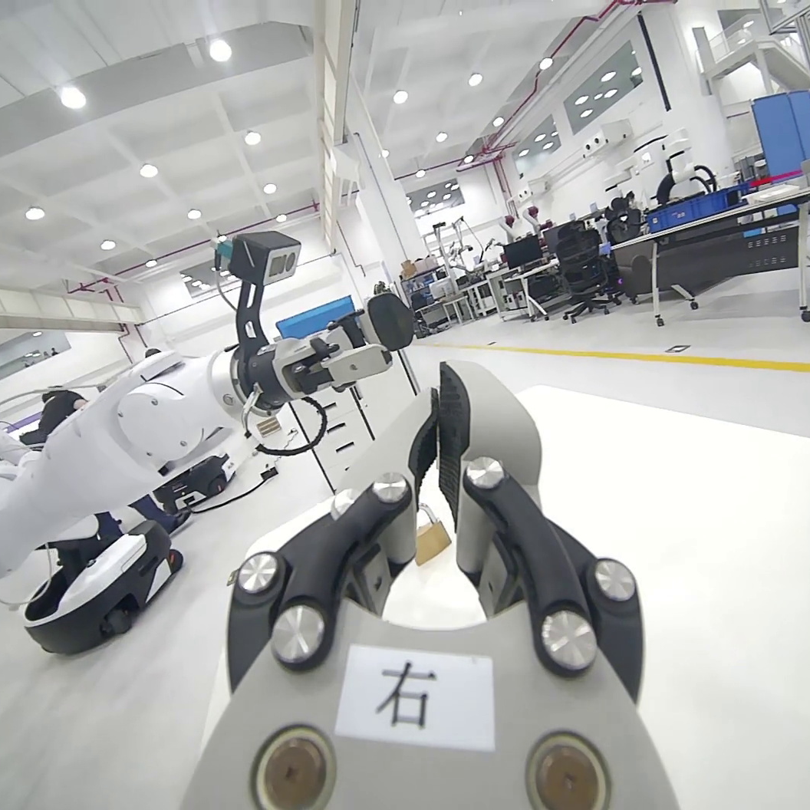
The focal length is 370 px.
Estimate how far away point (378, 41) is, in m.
3.59
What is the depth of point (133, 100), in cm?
304.5
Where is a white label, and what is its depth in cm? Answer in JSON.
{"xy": [400, 696], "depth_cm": 5.2}
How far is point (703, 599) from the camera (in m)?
0.24
